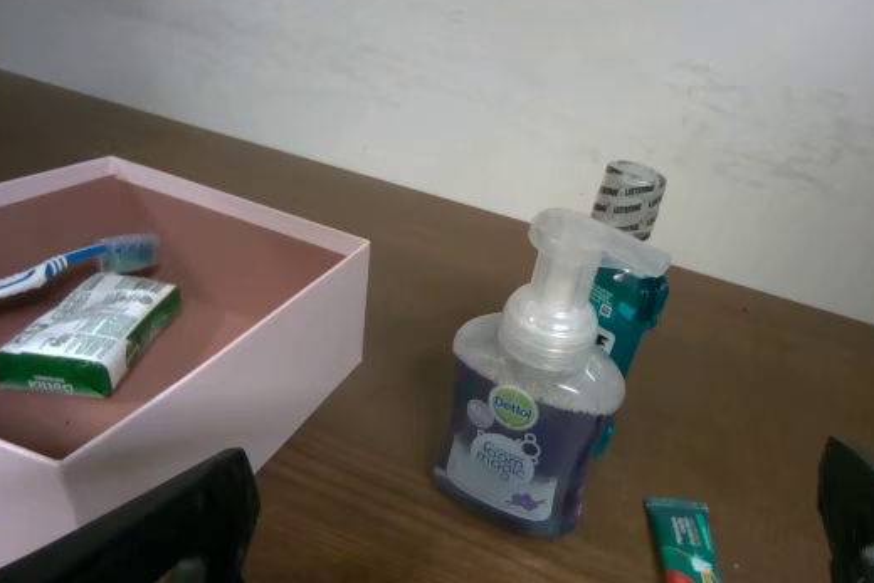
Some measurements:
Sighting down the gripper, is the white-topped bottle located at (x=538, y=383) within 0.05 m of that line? no
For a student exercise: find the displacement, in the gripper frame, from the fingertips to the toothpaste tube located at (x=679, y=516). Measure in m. right 0.089, down 0.171 and forward 0.145
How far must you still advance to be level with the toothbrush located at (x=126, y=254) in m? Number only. 0.254
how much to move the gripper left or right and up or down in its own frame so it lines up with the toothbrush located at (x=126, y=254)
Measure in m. left 0.256 and down 0.061
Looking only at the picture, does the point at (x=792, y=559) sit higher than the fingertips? no
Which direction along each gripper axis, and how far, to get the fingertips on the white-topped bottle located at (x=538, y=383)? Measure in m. right 0.009, down 0.065 and forward 0.120
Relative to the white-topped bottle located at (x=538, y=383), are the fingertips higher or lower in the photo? lower
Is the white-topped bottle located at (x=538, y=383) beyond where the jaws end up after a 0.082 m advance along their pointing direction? yes
